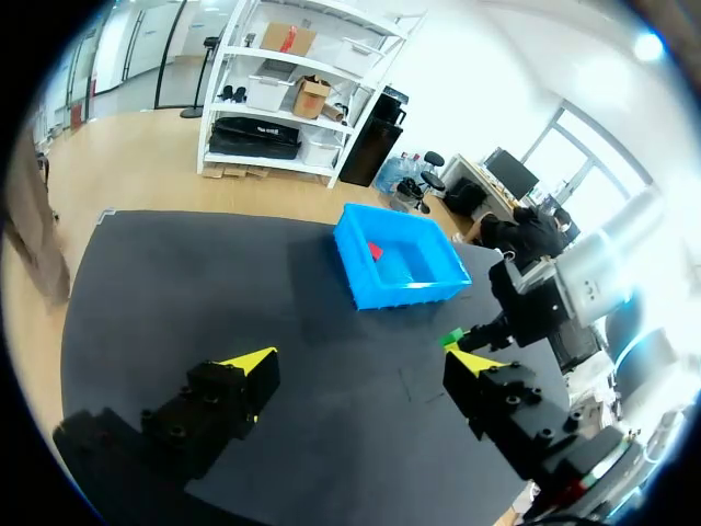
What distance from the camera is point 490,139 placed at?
231.3 cm

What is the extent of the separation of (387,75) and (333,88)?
56.2 centimetres

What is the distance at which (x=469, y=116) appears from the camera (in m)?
2.006

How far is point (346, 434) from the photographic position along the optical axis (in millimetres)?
215

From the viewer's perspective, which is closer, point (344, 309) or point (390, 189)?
point (344, 309)

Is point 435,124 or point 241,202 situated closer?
point 241,202

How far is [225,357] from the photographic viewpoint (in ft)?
0.698

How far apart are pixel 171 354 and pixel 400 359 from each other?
11.89 inches

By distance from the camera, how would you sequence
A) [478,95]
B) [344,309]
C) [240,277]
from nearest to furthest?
[240,277]
[344,309]
[478,95]

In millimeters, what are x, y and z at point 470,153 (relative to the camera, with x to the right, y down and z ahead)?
(1397, -1455, 2445)

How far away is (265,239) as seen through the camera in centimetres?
34.1

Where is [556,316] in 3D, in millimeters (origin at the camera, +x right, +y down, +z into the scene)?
(224, 55, 189)

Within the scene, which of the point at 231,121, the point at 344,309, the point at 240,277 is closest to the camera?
the point at 240,277

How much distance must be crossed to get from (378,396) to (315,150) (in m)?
1.748

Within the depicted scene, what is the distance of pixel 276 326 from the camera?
0.267 metres

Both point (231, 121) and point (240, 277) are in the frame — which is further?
point (231, 121)

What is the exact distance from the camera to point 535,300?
0.210 meters

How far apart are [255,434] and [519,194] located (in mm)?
2797

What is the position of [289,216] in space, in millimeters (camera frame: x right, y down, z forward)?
(-474, -344, 1462)

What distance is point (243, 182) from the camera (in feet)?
4.789

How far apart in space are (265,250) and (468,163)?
2703 millimetres

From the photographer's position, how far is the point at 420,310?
1.310 feet

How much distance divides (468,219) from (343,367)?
10.530 ft
